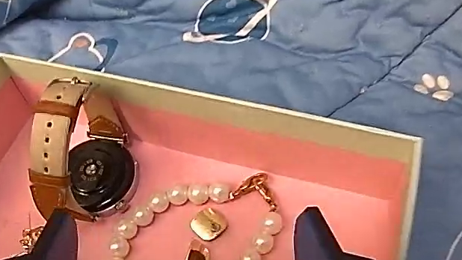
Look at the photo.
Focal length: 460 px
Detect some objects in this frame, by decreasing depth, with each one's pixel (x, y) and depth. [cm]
1. brown leather watch: [93, 179], 20.9 cm
2. gold square earring: [208, 224], 19.4 cm

